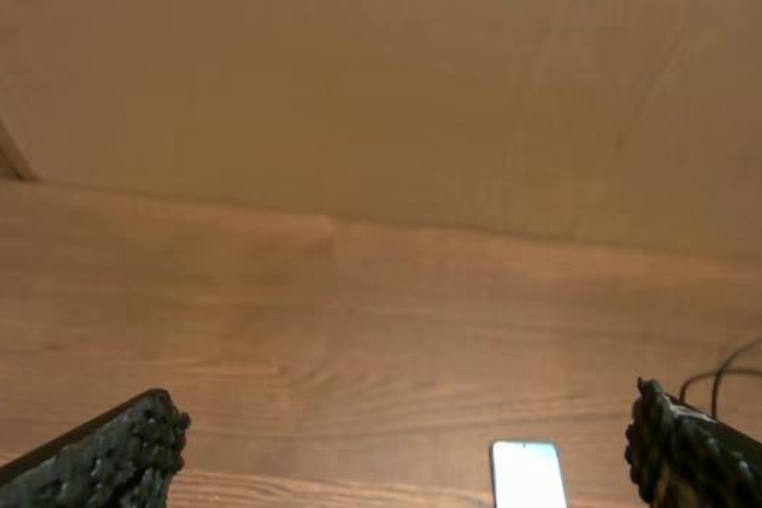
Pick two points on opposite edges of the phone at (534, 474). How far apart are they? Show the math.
True size ≈ 7.4 cm
Edges: (494, 474), (560, 474)
Size in the image = 560 − 494 = 66 px
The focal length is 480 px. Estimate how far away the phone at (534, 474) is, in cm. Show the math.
Depth = focal length × true size ÷ size in the image = 480 × 7.4 ÷ 66 = 53.8 cm
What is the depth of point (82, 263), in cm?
62.8
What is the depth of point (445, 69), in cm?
55.0
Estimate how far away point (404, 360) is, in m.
0.592
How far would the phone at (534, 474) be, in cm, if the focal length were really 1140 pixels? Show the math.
Depth = focal length × true size ÷ size in the image = 1140 × 7.4 ÷ 66 = 127.8 cm
